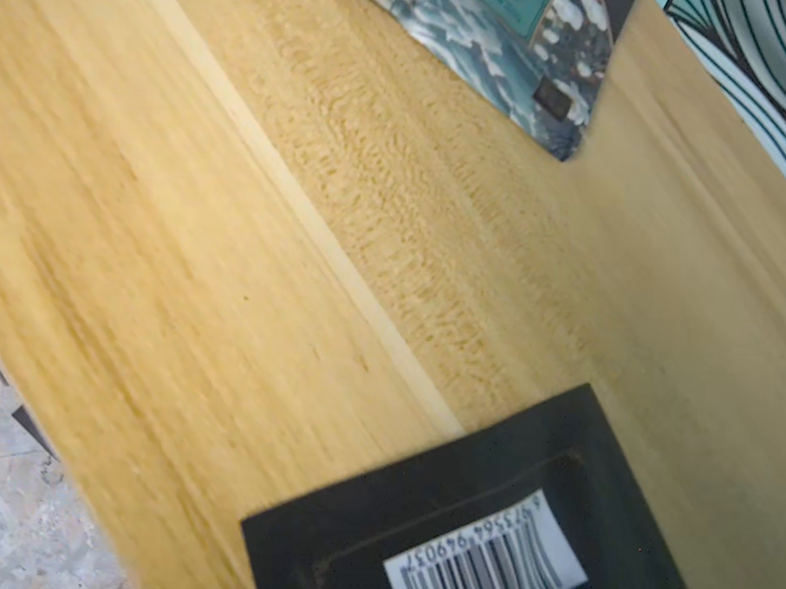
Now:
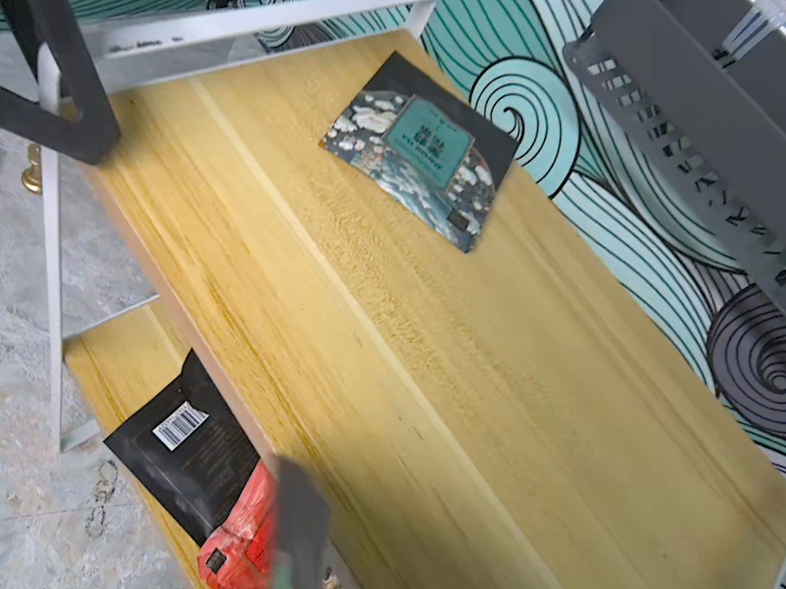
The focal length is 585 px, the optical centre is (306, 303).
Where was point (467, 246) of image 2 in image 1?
[566, 148]
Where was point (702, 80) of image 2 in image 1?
out of view
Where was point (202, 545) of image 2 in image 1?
hidden
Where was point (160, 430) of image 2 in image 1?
hidden
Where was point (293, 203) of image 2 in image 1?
[236, 70]
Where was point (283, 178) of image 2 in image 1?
[219, 17]
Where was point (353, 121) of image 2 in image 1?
out of view
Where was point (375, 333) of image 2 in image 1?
[393, 339]
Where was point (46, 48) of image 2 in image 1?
moved
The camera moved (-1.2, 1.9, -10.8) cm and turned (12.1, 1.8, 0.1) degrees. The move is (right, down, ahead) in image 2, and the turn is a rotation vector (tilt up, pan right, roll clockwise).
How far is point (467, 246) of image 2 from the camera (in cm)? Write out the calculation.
In image 1: (566, 148)
Lens distortion: small, but non-square pixels can throw off triangulation
Depth ≈ 25.2 cm
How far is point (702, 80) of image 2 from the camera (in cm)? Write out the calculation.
In image 1: out of view, so can't triangulate
Depth ≈ 32.7 cm
